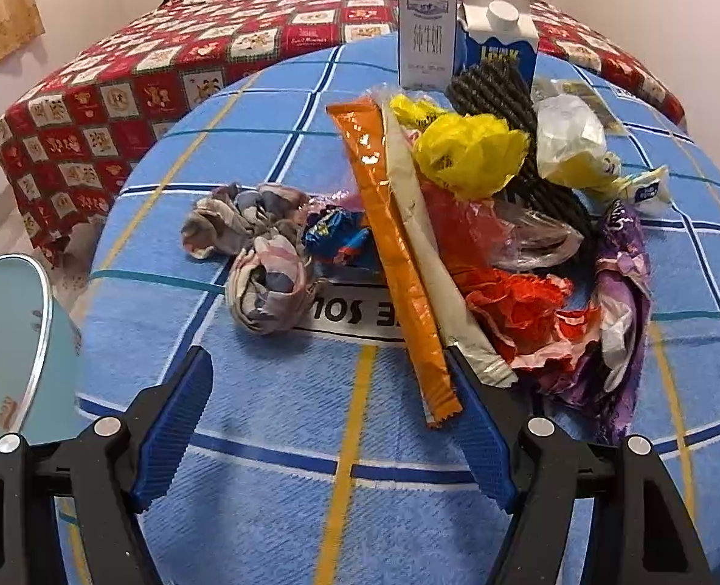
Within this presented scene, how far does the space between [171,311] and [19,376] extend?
306 millimetres

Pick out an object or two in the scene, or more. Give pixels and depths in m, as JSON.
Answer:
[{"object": "purple wrapper", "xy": [621, 283], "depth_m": 0.131}, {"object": "long orange wrapper", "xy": [396, 258], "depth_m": 0.124}, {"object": "blue checked tablecloth", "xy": [263, 465], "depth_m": 0.125}, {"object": "yellow bag", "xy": [469, 152], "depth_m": 0.111}]

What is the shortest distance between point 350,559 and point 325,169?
0.22m

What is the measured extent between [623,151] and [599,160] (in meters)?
0.18

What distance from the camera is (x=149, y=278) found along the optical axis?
0.586ft

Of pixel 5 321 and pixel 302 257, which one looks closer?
pixel 302 257

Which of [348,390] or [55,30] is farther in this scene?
[55,30]

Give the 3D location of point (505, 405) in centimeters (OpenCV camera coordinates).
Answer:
(3.7, 2.9, 8.7)

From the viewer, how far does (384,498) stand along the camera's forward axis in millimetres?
119

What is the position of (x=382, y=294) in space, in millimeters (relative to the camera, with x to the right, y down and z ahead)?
(11, 1, 183)

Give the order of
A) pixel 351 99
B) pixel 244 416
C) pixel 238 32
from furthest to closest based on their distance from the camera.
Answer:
pixel 238 32 > pixel 351 99 > pixel 244 416

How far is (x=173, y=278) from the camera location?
0.590 feet

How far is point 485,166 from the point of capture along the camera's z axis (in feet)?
0.37

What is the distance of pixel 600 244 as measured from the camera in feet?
0.53

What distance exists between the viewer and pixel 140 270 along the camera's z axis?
0.598ft

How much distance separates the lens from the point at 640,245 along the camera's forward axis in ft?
0.49

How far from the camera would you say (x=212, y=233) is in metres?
0.18

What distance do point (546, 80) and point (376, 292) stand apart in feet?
1.16
